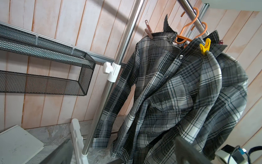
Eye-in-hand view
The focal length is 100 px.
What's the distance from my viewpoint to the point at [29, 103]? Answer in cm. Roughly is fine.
41
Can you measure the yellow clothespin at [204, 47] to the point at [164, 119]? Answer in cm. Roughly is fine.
25
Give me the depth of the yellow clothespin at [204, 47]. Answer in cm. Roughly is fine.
33
